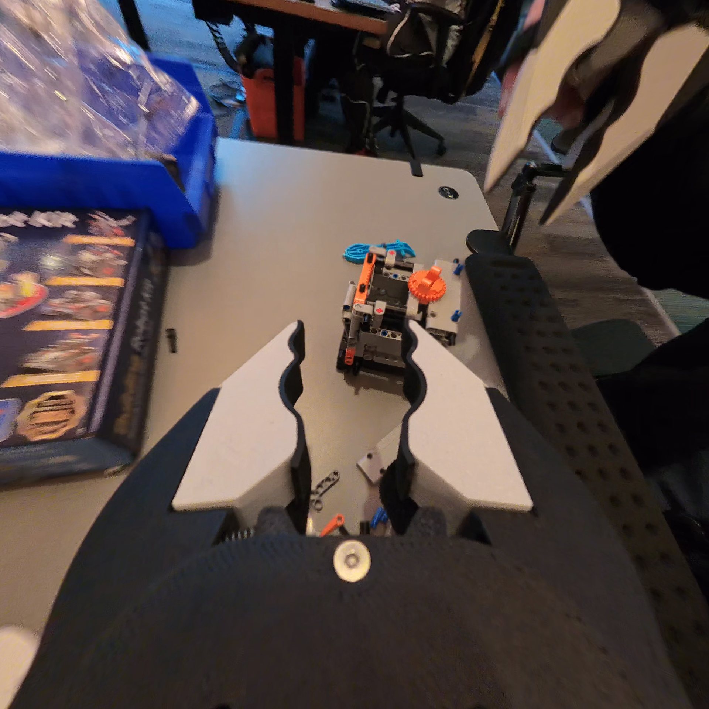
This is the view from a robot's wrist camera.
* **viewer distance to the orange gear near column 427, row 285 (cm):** 21.6
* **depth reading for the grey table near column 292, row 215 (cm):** 39.9
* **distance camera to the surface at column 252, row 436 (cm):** 7.6
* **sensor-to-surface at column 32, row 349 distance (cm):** 20.1
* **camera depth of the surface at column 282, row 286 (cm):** 33.9
